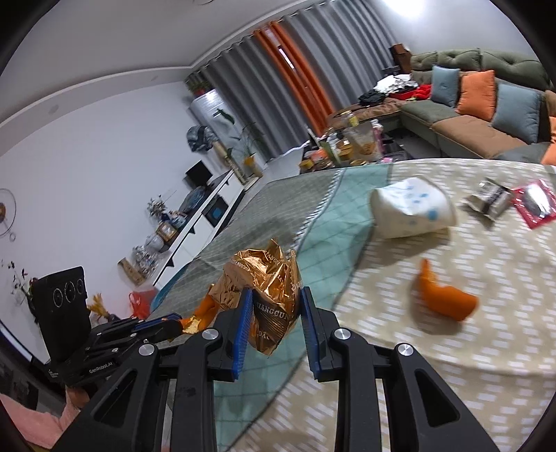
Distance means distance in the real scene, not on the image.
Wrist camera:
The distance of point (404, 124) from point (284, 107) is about 202cm.
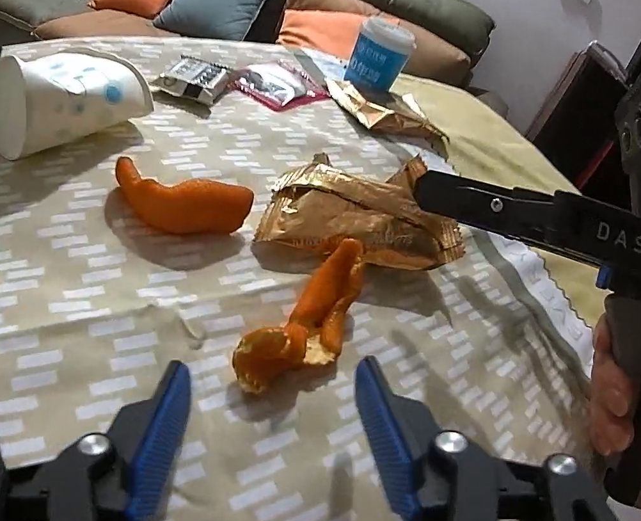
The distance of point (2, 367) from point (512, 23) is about 166cm.
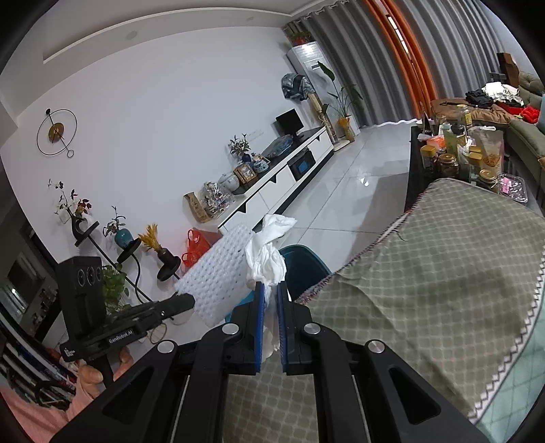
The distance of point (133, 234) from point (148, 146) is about 71cm.
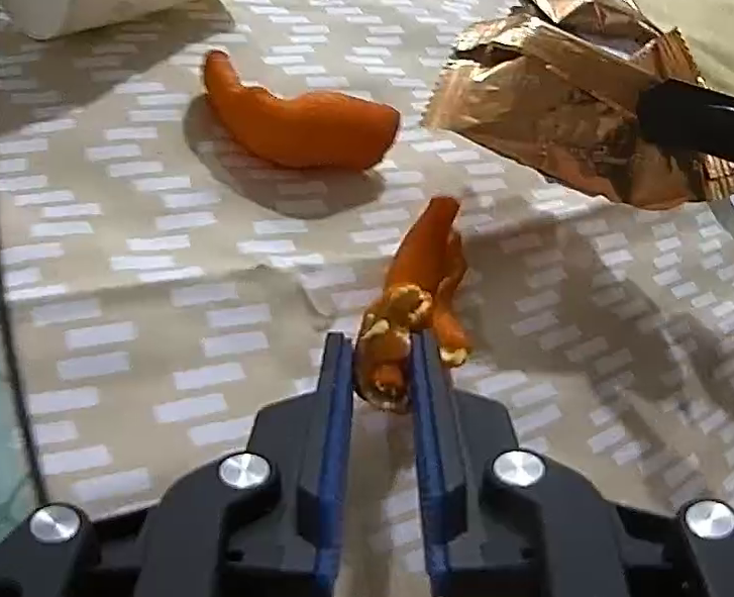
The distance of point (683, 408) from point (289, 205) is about 14cm.
